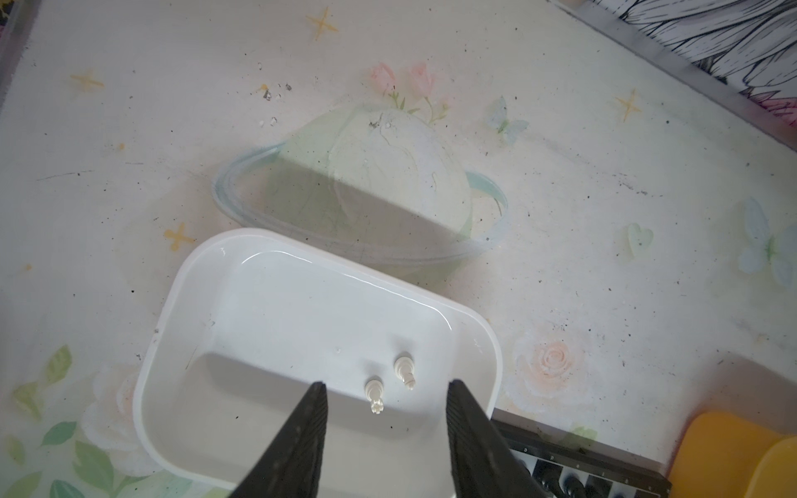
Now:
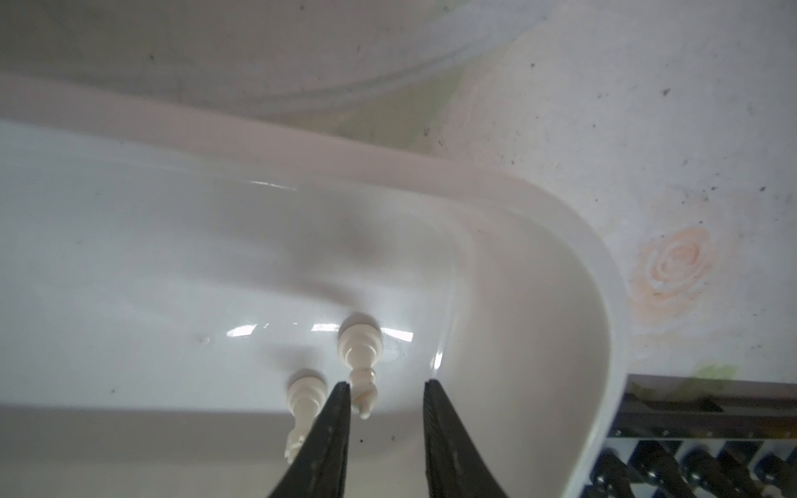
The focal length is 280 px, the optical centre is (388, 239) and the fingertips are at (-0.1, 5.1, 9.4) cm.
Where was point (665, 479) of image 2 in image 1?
[550, 487]
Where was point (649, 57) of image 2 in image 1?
[532, 267]
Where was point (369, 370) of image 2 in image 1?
[410, 375]
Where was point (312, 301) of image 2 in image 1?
[386, 343]
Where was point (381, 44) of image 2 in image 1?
[433, 248]
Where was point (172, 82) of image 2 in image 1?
[361, 248]
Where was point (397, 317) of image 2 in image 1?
[423, 356]
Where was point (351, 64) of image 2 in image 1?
[422, 252]
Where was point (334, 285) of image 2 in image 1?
[398, 337]
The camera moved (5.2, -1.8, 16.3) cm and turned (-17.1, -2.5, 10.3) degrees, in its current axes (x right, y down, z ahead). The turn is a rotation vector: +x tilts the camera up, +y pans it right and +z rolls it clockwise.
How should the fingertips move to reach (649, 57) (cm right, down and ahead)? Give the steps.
In image 1: (532, 267)
Lens distortion: small
With the camera's turn undone = (532, 267) rotated by (17.1, 2.5, -10.3) degrees = (547, 154)
Shift in x = 547 - 649 = -102 px
Pixels from centre = 547 - 388 = 159 px
Depth = (focal length × move right - pixels from centre × move ahead) / shift = (280 × 5.2 - 159 × 16.3) / (-102) = (1456 - 2591.7) / (-102) = -1135.7 / (-102) = 11.1 cm
Right of the camera ≈ 10.4 cm
Down from the camera ≈ -6.7 cm
From the fingertips = (right, down, depth) - fingertips = (10.4, -6.7, 11.1) - (-0.1, 5.1, 9.4) = (10.5, -11.8, 1.7) cm
Between the fingers? no
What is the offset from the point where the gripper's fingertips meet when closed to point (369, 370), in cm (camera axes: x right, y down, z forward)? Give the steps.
In image 1: (410, 375)
Lens distortion: small, but non-square pixels can throw off triangulation
Depth ≈ 10.9 cm
Right of the camera ≈ -0.8 cm
Down from the camera ≈ 4.8 cm
From the fingertips = (right, down, depth) - fingertips = (-0.8, 4.8, 10.9) - (-0.1, 5.1, 9.4) = (-0.7, -0.3, 1.5) cm
Between the fingers? maybe
